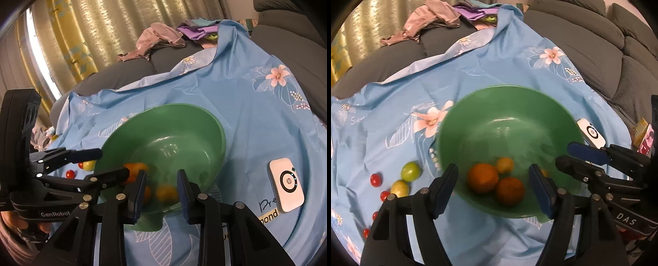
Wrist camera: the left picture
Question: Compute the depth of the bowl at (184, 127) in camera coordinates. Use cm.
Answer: 24.7 cm.

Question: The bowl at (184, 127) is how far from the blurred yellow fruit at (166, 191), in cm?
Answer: 12.9 cm.

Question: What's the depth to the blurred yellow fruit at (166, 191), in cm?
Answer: 17.9 cm.

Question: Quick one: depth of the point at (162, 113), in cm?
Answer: 25.2 cm.

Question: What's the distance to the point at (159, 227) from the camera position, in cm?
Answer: 9.8 cm.

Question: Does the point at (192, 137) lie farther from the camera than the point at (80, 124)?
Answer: No.

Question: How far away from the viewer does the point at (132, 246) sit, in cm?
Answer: 13.3 cm.

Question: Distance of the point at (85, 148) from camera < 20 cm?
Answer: No.

